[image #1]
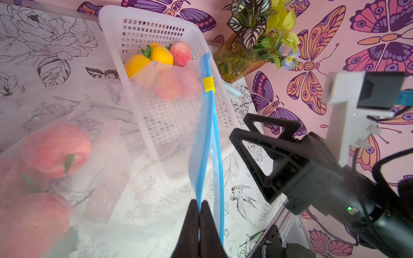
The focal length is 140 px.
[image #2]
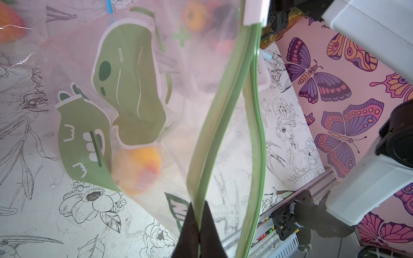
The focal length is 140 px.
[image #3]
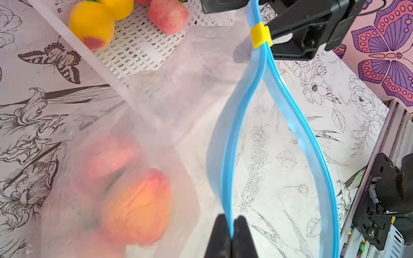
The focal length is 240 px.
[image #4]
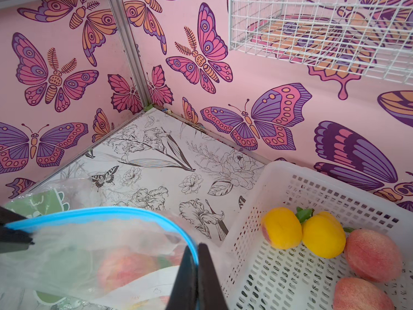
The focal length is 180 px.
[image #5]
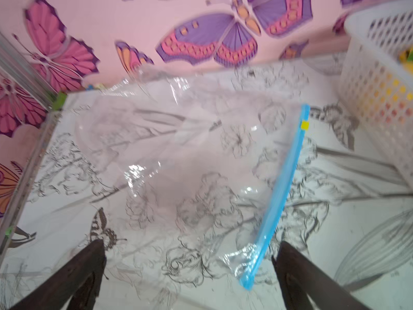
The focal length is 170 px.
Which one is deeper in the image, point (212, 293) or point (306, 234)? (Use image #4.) Point (306, 234)
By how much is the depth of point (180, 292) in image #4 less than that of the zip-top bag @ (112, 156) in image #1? 23.8cm
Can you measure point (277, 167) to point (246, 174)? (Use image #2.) 14.1cm
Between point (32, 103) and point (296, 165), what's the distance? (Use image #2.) 74.8cm
